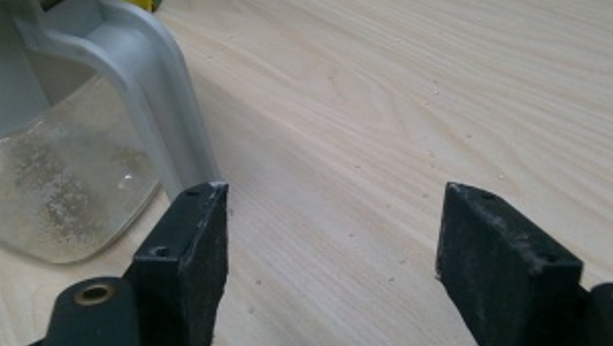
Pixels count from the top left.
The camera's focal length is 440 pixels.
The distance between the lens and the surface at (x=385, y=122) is 0.23 m.
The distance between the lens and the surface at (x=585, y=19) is 0.30 m.
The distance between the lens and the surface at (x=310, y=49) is 0.27 m.
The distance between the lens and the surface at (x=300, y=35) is 0.28 m.
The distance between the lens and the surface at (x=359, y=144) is 0.21 m.
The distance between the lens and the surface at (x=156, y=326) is 0.07 m.
